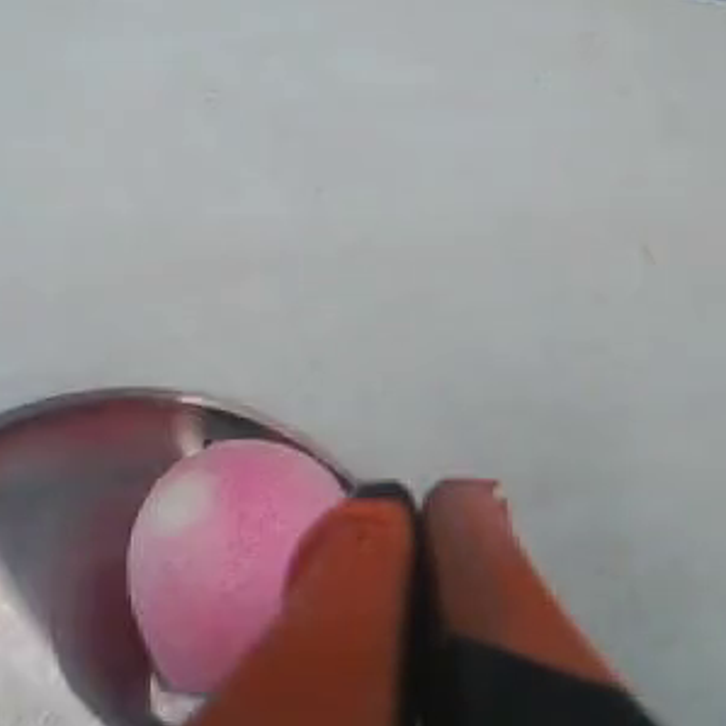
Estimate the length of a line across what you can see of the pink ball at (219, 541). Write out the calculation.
Actual size ~ 7.8 cm
Endpoints: (150, 659), (276, 445)
Size in the image = sqrt((276 - 150)**2 + (659 - 445)**2) = 248 px
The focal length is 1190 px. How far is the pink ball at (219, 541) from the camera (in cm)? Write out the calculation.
Depth = focal length * actual size / size in the image = 1190 * 7.8 / 248 = 37.4 cm
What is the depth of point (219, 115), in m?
0.533
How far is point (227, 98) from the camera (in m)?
0.540
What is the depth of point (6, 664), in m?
0.386
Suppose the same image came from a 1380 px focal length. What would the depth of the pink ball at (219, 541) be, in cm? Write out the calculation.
Depth = focal length * actual size / size in the image = 1380 * 7.8 / 248 = 43.4 cm
